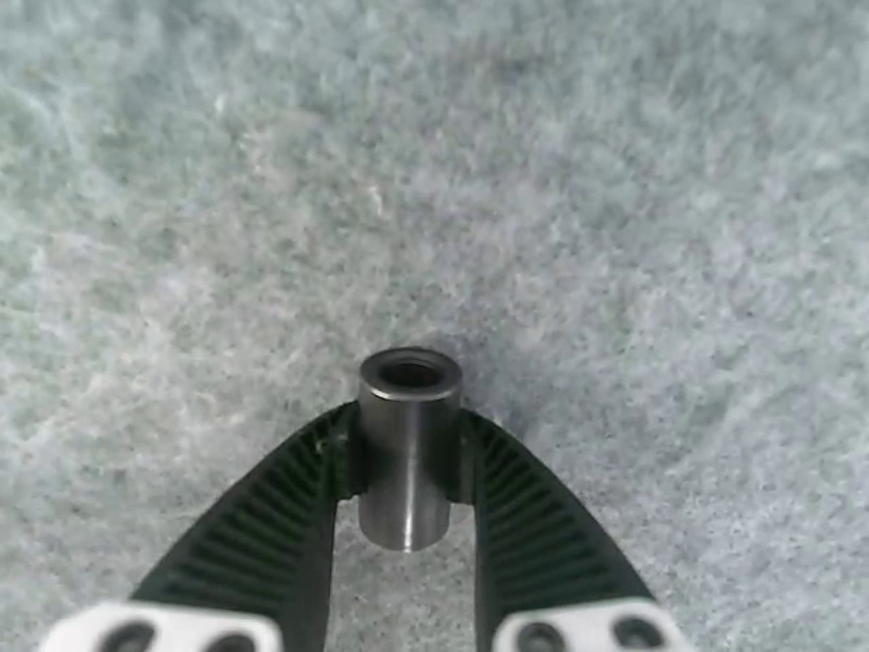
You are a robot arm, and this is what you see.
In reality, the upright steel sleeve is 0.6 inches wide.
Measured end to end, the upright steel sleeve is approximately 1.5 inches.
